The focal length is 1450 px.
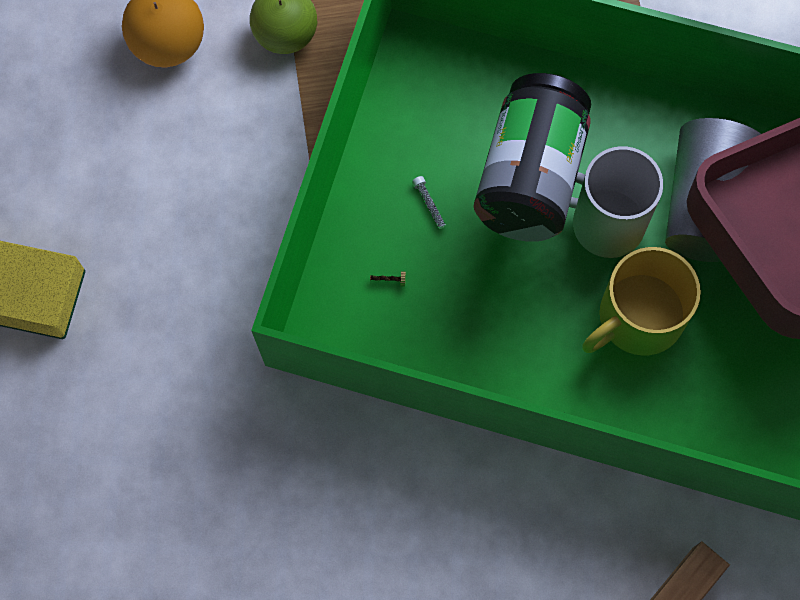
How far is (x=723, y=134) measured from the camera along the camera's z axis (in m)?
1.339

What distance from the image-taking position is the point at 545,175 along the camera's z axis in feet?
4.079

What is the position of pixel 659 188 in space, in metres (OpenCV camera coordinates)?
(0.233, -0.100, 1.301)

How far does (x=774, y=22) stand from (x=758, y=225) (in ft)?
0.905

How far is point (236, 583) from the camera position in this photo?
131.1 cm

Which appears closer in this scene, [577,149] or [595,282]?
[577,149]

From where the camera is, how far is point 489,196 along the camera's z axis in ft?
4.092

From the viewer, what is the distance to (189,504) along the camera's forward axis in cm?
133.3

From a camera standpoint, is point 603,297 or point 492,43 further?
point 492,43

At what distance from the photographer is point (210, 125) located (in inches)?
56.93

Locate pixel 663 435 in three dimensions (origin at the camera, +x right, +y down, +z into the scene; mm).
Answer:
(244, 126, 1341)

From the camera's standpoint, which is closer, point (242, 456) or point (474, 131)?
point (242, 456)

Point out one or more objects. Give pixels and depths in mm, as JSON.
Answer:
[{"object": "mug", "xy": [646, 301], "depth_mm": 1376}]

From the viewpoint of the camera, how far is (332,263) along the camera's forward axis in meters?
1.395

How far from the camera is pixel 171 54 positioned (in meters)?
1.416

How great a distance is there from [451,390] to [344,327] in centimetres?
17.1

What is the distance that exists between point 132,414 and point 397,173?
34.6 cm

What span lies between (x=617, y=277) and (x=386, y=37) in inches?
13.62
